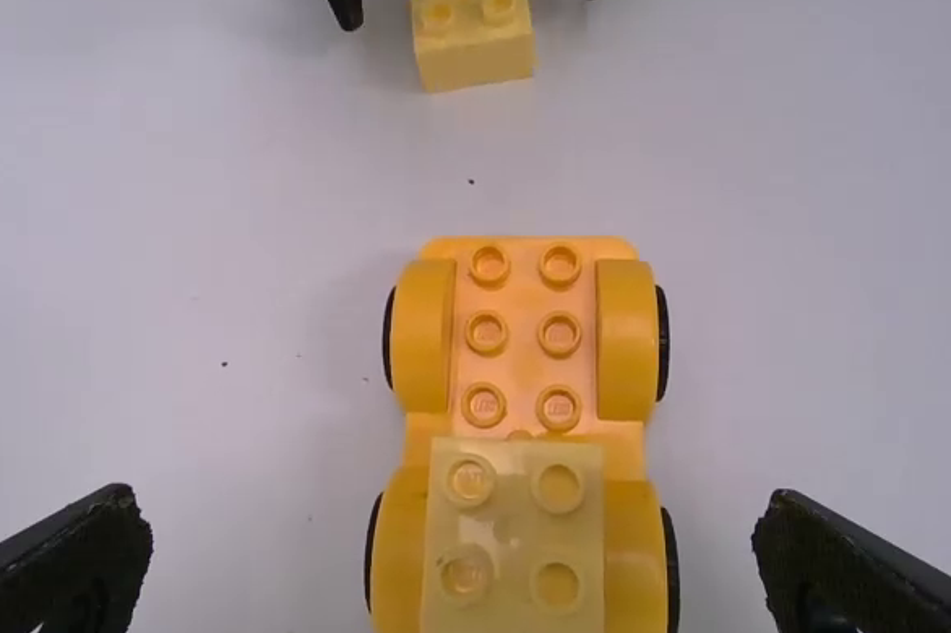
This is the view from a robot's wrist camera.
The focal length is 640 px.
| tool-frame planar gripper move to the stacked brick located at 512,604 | Right 11 millimeters, down 24 millimeters. |
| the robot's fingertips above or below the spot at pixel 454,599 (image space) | Above. |
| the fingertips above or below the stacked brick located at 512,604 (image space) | Above. |
